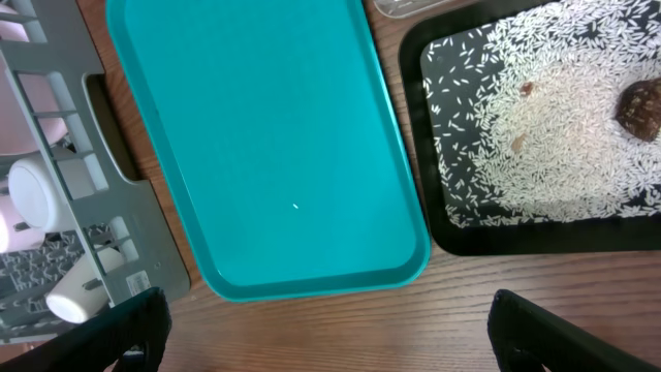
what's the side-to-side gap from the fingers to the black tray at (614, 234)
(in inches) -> 8.6 in right
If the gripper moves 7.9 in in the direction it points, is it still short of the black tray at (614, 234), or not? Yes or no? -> no
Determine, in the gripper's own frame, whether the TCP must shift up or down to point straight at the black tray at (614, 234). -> down
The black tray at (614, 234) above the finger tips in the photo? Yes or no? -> yes
